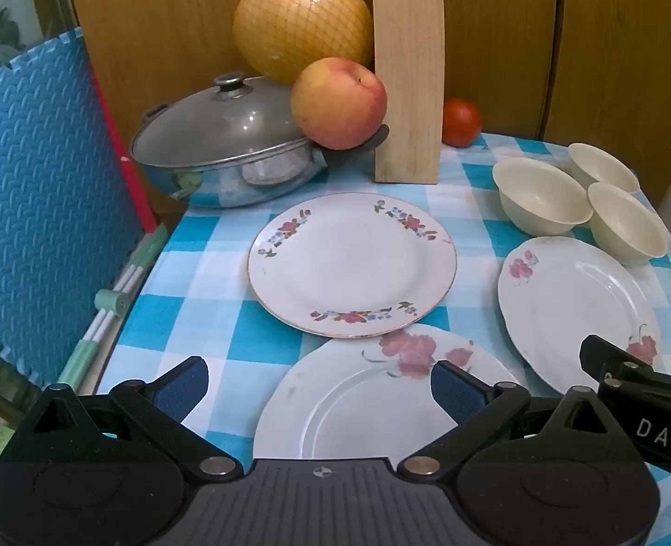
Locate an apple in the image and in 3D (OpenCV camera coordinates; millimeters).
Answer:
(339, 104), at (4, -128, 241)

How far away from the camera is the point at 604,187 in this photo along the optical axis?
299mm

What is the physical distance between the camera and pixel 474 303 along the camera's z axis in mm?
262

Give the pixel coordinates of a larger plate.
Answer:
[578, 315]

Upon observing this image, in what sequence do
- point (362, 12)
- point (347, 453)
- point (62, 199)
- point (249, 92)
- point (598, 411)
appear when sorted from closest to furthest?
1. point (598, 411)
2. point (347, 453)
3. point (362, 12)
4. point (249, 92)
5. point (62, 199)

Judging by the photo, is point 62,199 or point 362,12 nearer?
point 362,12

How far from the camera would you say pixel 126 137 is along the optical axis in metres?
0.539

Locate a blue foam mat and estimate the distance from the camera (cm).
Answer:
(31, 192), 41.4 cm

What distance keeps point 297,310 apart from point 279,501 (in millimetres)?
203

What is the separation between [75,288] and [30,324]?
0.143m

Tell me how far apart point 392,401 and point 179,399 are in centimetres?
13.9

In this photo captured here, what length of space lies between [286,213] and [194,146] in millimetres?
119

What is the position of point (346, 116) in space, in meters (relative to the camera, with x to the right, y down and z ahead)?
(0.009, -0.121, 0.248)

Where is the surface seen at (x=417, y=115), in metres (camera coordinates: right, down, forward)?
(0.086, -0.163, 0.326)

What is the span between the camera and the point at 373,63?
1.064 feet

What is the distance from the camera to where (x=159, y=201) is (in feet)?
2.107

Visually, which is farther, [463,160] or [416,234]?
[463,160]

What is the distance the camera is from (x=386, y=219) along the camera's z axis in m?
0.322

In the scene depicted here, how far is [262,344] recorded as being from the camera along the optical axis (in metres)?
0.248

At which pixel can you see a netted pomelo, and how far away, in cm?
(302, 25), 26.7 cm

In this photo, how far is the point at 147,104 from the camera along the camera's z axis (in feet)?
1.608

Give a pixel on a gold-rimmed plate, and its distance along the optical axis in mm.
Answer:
(352,264), 290 mm

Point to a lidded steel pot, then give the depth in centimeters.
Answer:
(226, 146), 29.8 centimeters
